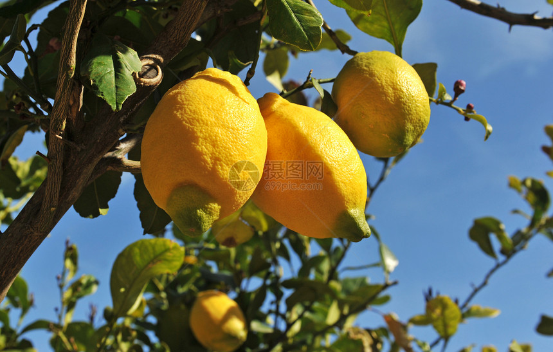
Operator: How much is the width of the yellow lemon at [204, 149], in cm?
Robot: 6.3
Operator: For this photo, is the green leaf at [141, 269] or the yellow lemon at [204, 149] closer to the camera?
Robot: yellow lemon
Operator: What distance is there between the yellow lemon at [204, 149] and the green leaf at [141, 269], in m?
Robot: 0.204
